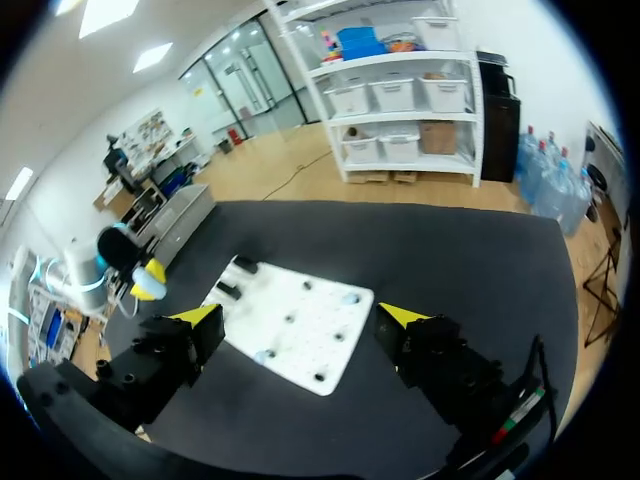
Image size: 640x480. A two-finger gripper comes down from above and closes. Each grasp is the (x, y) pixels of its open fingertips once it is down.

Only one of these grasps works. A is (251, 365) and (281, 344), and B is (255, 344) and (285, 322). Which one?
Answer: A

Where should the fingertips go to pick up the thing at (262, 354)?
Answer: [[256, 368], [276, 344]]

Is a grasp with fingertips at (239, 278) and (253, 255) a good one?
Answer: Yes

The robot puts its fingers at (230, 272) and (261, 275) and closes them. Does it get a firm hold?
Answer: No

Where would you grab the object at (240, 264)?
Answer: [[241, 276], [254, 258]]

